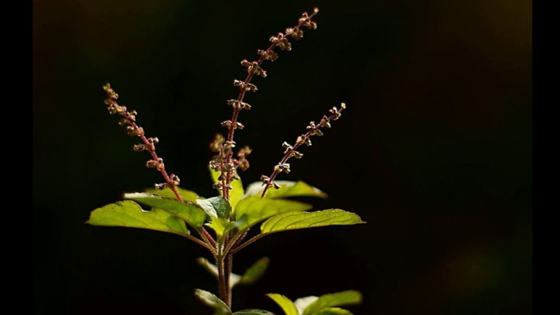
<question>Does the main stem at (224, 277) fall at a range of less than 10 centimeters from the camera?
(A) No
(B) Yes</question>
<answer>A</answer>
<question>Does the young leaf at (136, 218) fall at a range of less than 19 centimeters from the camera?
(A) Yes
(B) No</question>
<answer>B</answer>
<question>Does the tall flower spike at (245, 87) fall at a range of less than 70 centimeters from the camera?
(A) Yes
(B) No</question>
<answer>A</answer>
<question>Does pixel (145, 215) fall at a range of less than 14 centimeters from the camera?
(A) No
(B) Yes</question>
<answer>A</answer>
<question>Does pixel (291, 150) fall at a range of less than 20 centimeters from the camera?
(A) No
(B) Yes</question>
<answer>A</answer>
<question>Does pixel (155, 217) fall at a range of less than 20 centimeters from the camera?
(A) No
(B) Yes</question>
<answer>A</answer>
